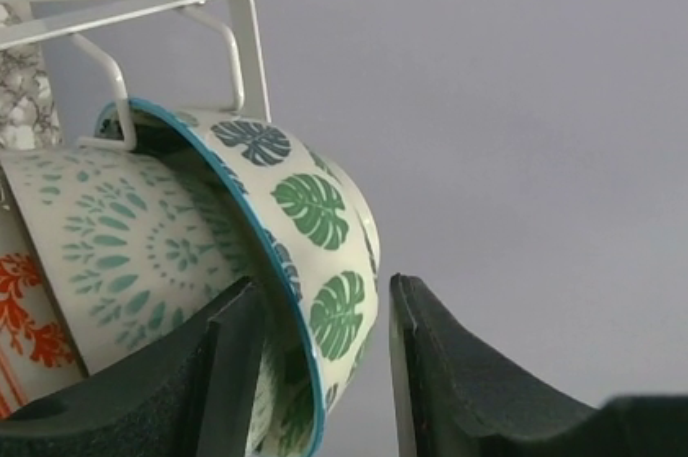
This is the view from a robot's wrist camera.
### how far in front of the tool tip is the green-blue leaf print bowl at (308, 221), along the approach
Give it in cm. Digits only.
2.1

